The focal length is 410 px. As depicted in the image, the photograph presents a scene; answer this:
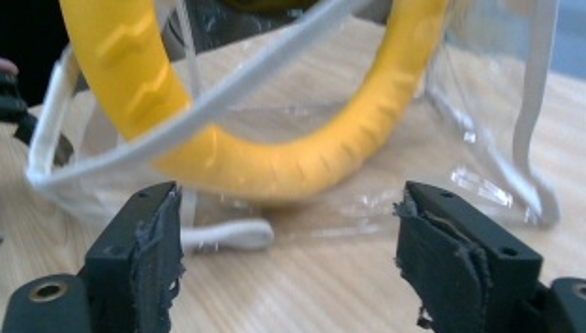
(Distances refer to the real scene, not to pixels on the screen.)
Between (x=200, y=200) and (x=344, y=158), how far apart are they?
0.373 ft

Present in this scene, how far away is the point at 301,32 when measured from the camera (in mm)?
154

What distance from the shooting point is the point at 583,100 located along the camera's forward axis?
410mm

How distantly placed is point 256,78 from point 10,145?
35.7cm

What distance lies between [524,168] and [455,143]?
80 mm

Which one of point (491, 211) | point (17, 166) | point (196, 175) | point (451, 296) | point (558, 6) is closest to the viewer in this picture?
point (451, 296)

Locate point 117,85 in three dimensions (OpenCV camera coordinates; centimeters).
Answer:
(-8.2, -3.8, 18.6)

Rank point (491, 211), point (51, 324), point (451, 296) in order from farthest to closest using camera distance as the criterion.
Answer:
point (491, 211), point (451, 296), point (51, 324)

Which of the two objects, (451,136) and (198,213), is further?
(451,136)

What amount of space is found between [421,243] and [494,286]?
0.022 metres

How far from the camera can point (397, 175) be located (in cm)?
32.3

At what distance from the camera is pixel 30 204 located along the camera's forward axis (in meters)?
0.313

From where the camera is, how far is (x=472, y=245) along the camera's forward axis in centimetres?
7.9

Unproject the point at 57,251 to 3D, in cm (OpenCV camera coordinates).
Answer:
(-16.6, 5.9, 27.0)

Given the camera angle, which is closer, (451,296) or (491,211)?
(451,296)

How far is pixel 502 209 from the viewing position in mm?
289

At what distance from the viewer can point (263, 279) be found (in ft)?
0.810

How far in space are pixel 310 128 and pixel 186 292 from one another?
200mm

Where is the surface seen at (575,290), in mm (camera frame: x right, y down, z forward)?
(45, 20, 69)

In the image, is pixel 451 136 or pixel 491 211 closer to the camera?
pixel 491 211

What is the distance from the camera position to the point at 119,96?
0.616 feet

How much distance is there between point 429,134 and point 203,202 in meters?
0.203

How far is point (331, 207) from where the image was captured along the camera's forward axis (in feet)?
0.969
